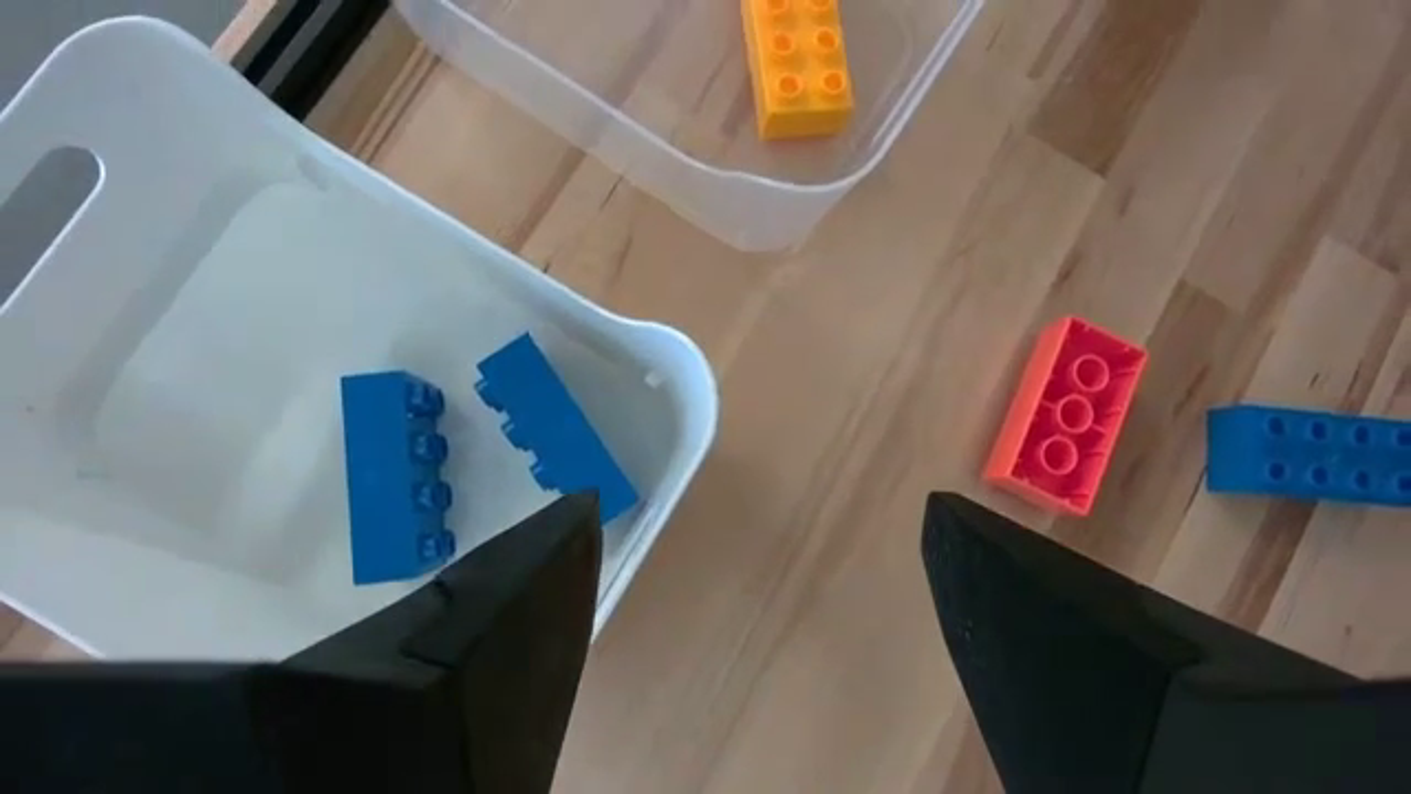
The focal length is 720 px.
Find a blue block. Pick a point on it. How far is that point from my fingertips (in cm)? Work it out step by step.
Where the fingertips would meet: pixel (776, 529), depth ≈ 11.0 cm
Blue block: pixel (393, 404), depth ≈ 22.1 cm
Ahead = object depth − fingertip depth = 22.1 − 11.0 = 11.1 cm
Right of the fingertips ≈ -10.8 cm
Down from the fingertips ≈ -1.9 cm
Total distance = √(ahead² + right² + down²) = √(11.1² + (-10.8)² + (-1.9)²) = 15.6 cm
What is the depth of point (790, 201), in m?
0.211
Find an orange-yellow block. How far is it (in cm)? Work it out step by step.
Location: (801, 76)
Edge pixels: (752, 72), (846, 60)
Span in the image = √((846 − 752)² + (72 − 60)²) = 95 px
True span ≈ 3.4 cm
Distance from the camera = focal length × true span / span in the image = 720 × 3.4 / 95 = 25.8 cm
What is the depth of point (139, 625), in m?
0.183
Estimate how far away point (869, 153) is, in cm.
27.7
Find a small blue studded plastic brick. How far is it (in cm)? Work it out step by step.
Location: (1286, 453)
Edge pixels: (1306, 496), (1313, 413)
Span in the image = √((1313 − 1306)² + (496 − 413)²) = 83 px
True span ≈ 3.0 cm
Distance from the camera = focal length × true span / span in the image = 720 × 3.0 / 83 = 26.0 cm
